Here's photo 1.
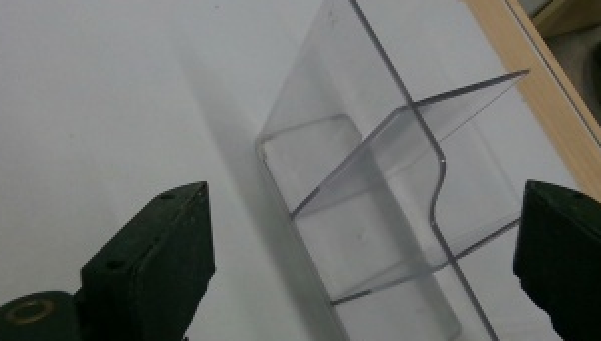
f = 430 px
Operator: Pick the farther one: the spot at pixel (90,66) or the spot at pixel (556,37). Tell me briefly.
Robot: Looks like the spot at pixel (556,37).
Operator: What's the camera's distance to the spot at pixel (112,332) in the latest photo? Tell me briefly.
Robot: That's 2.6 in.
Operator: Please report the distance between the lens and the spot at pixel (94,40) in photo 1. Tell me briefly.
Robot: 7.8 in from the camera.
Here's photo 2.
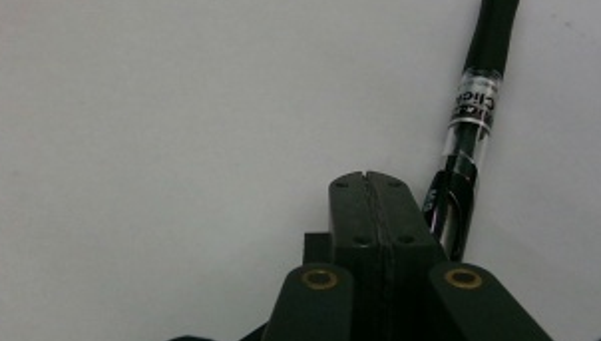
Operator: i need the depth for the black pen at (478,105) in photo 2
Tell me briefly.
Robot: The depth is 4.8 in.
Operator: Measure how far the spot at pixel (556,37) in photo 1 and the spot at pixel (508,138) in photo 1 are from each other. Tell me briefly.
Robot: I'd say 60.9 in.
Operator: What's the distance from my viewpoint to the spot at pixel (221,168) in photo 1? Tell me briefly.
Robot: That's 7.7 in.
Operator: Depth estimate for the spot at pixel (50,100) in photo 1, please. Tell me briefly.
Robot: Approximately 7.2 in.
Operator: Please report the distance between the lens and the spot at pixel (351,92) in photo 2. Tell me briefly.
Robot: 5.2 in from the camera.
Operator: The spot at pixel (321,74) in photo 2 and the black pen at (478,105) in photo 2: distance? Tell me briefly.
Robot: Best guess: 1.9 in.
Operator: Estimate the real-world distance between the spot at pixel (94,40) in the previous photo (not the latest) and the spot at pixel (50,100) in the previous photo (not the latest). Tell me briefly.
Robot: approx 1.4 in
